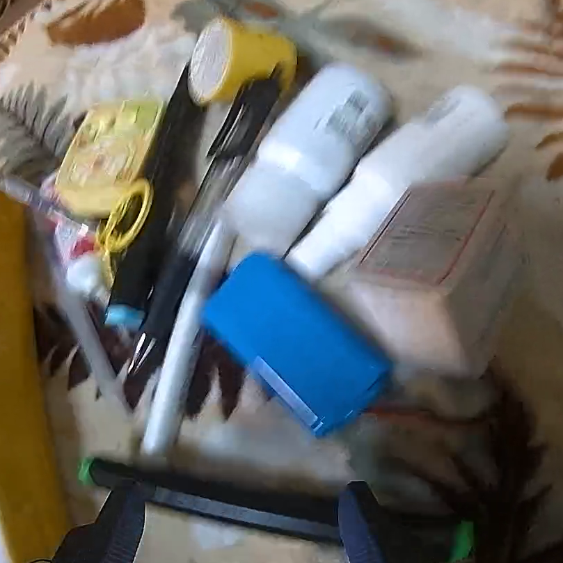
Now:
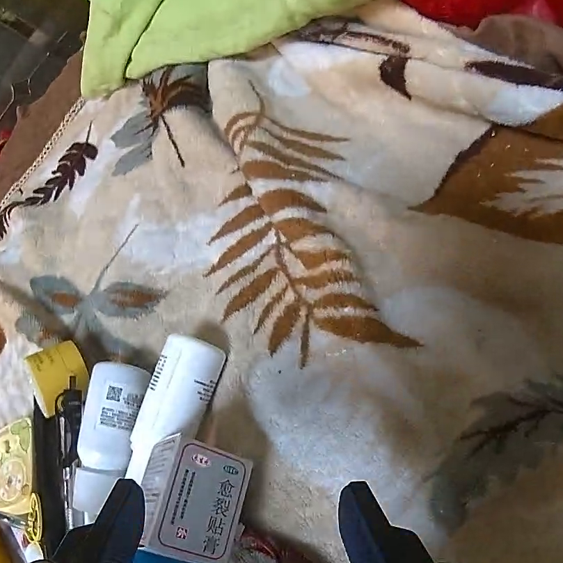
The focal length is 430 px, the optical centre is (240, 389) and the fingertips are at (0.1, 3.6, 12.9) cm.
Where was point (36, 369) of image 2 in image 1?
[237, 31]
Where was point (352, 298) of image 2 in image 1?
out of view
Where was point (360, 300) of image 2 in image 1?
out of view
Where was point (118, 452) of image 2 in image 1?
[335, 171]
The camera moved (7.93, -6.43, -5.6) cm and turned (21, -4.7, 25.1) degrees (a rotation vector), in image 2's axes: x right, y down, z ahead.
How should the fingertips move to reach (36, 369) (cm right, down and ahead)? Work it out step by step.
In image 1: (237, 31)
Lens distortion: large, but it has little effect on this depth
With the camera's turn undone = (237, 31) rotated by (-21, 4.7, -25.1) degrees = (176, 261)
Shift in x = 176 - 36 = 140 px
Pixels from centre = 176 - 240 = -64 px
Depth = (focal length * move right - pixels from centre * move ahead) / shift = (430 * 7.93 - (-64) * (-5.6)) / 140 = (3409.9 - 358.4) / 140 = 3051.5 / 140 = 21.8 cm
Right of the camera: about -11.2 cm
Down from the camera: about -1.1 cm
From the fingertips = (right, down, depth) - fingertips = (-11.2, -1.1, 21.8) - (0.1, 3.6, 12.9) = (-11.3, -4.7, 8.9) cm
Between the fingers? no
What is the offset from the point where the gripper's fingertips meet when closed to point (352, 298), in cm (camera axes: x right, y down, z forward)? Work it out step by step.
In image 1: out of view, so can't triangulate
Depth: about 16.6 cm
Right of the camera: about 4.5 cm
Down from the camera: about -3.6 cm
From the fingertips = (right, down, depth) - fingertips = (4.5, -3.6, 16.6) - (0.1, 3.6, 12.9) = (4.4, -7.2, 3.7) cm
Between the fingers? no
